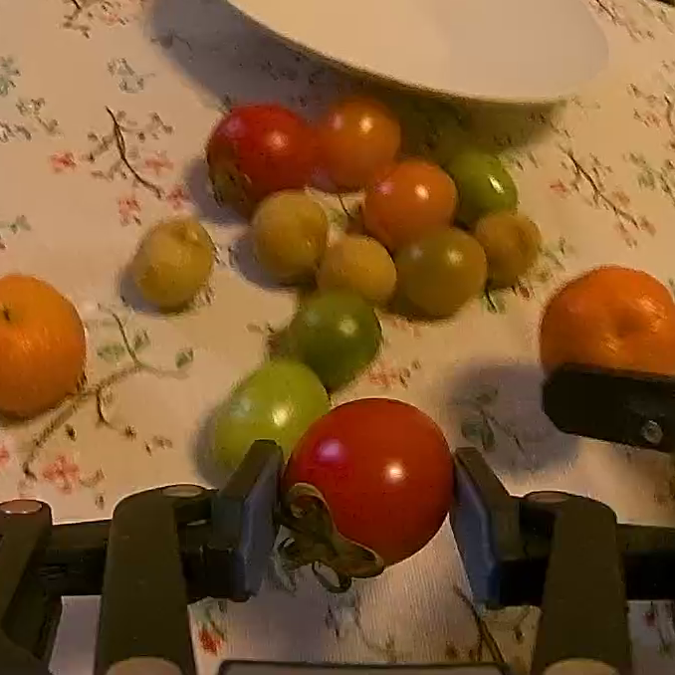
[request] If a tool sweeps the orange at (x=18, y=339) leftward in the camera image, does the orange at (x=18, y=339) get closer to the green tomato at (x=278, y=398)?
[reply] no
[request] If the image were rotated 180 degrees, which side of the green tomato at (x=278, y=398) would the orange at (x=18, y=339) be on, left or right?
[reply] right
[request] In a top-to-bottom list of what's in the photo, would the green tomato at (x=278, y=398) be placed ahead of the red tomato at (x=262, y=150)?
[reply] no
